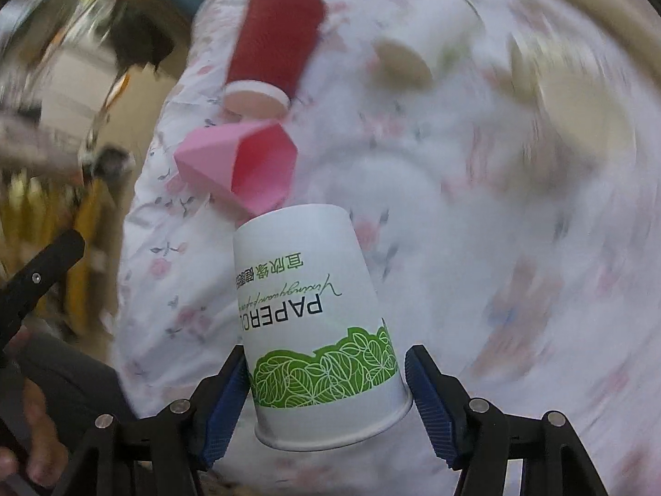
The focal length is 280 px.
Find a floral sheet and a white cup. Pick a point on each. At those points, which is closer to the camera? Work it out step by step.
Floral sheet: pixel (570, 300), depth: about 14.0 cm
White cup: pixel (326, 379), depth: about 8.8 cm
Compare the depths: 8.8 < 14.0
Answer: white cup
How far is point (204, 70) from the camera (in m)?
0.243
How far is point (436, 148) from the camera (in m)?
0.183
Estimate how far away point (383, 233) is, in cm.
19.2
